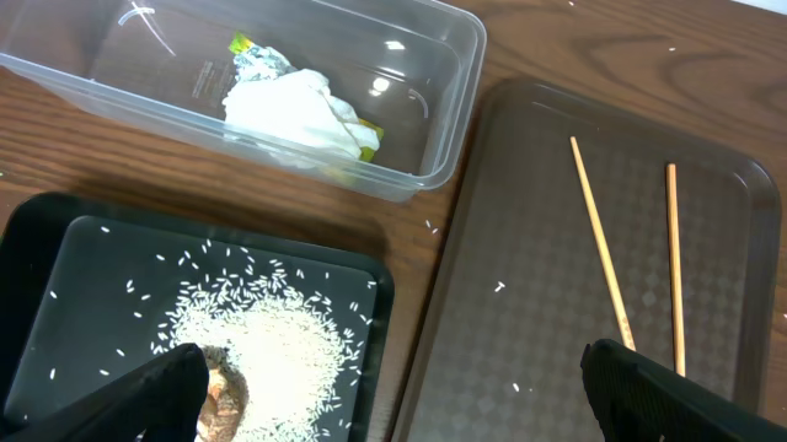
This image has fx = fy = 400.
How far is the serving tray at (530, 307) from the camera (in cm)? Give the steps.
Real span ≈ 30.7 cm
Edges: (442, 254), (764, 341)
Apparent span = √((764 - 442)² + (341 - 254)²) = 334 px
Distance = focal length × real span / apparent span = 400 × 30.7 / 334 = 36.8 cm
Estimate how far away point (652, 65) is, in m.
0.41
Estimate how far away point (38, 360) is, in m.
0.29
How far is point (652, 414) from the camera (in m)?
0.07
